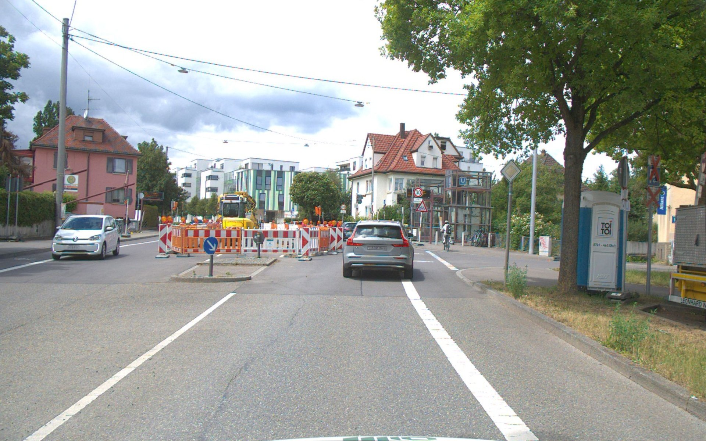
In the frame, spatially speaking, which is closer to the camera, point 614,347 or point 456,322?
point 614,347

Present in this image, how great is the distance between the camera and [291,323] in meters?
8.73

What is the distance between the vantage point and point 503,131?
16.4 metres

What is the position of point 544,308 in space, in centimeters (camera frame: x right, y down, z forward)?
(313, 147, 1002)

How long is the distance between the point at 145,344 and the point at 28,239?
27.8 meters

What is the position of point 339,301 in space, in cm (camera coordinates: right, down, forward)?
(-37, 151, 1120)

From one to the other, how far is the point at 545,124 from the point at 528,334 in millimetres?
6356

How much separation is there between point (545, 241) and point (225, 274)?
78.5 feet

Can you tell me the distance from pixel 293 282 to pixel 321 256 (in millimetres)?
10022

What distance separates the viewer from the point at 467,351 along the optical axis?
7060mm

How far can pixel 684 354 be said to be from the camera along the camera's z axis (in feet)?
21.1

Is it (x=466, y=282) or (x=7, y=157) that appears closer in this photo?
(x=466, y=282)

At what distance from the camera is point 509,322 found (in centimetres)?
910

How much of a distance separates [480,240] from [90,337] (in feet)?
111

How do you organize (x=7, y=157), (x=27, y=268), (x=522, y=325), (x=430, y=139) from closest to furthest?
(x=522, y=325) < (x=27, y=268) < (x=7, y=157) < (x=430, y=139)

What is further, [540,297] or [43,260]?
[43,260]

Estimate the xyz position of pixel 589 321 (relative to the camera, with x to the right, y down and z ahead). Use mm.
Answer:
(3422, 1474, 8784)

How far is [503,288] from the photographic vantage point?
13.1 metres

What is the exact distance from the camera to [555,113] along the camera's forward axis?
500 inches

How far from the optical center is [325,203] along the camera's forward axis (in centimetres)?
7351

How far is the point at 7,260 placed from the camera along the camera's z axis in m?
19.9

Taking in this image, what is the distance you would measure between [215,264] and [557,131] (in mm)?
10909

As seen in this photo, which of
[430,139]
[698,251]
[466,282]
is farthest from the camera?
[430,139]
